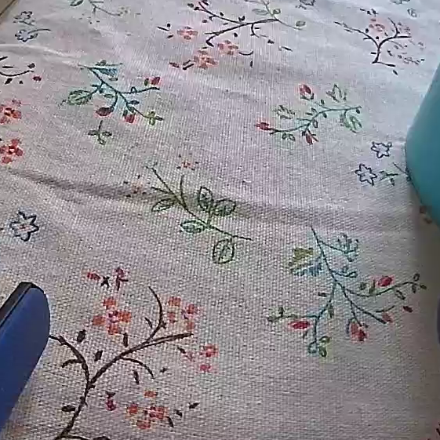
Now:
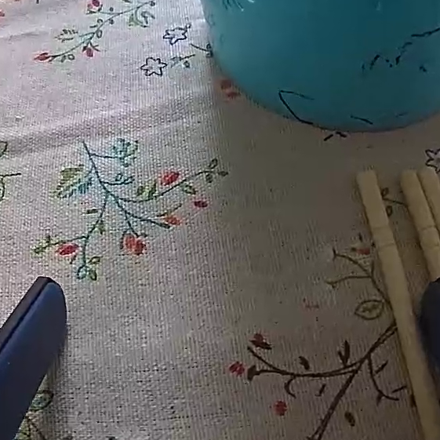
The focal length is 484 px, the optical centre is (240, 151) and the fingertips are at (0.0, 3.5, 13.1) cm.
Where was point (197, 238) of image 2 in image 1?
[404, 336]
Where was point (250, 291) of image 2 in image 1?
[439, 385]
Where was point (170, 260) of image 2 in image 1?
[384, 351]
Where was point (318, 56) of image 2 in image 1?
out of view
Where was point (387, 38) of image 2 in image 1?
out of view
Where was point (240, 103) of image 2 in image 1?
[432, 229]
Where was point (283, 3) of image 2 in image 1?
out of view
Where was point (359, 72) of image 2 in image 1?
out of view
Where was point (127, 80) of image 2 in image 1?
[345, 180]
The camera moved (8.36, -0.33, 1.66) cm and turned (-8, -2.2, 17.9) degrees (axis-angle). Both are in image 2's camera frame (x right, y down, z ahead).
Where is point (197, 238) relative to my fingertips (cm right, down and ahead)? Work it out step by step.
In image 1: (404, 336)
Lens distortion: too large to triangulate
Depth ≈ 12.9 cm
Right of the camera = (x - centre x) × depth / focal length = (197 - 240) × 12.9 / 484 = -1.1 cm
Down from the camera = (y - centre y) × depth / focal length = (238 - 151) × 12.9 / 484 = 2.3 cm
Offset = (right, down, depth) - fingertips = (-1.1, 2.3, 12.9) - (0.0, 3.5, 13.1) = (-1.1, -1.2, -0.2) cm
If I closed now, would that point be between the fingertips? maybe
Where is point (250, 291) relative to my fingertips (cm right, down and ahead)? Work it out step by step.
In image 1: (439, 385)
Lens distortion: too large to triangulate
Depth ≈ 12.0 cm
Right of the camera = (x - centre x) × depth / focal length = (250 - 240) × 12.0 / 484 = 0.2 cm
Down from the camera = (y - centre y) × depth / focal length = (291 - 151) × 12.0 / 484 = 3.5 cm
Offset = (right, down, depth) - fingertips = (0.2, 3.5, 12.0) - (0.0, 3.5, 13.1) = (0.2, 0.0, -1.1) cm
If I closed now, would that point be between the fingertips? yes
